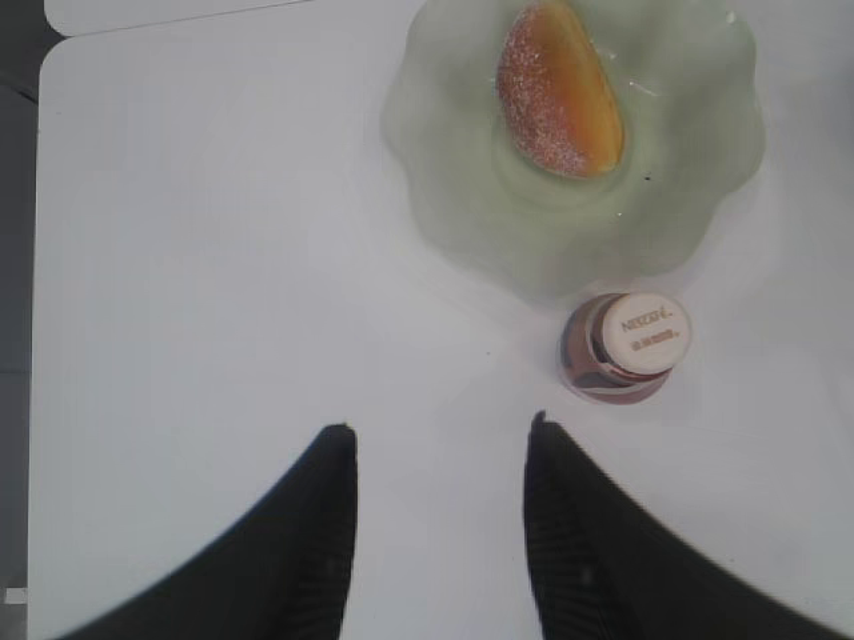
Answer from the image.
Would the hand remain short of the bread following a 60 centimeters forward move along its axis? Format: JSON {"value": false}
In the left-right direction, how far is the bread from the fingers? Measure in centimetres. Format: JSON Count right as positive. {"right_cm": 7.0}
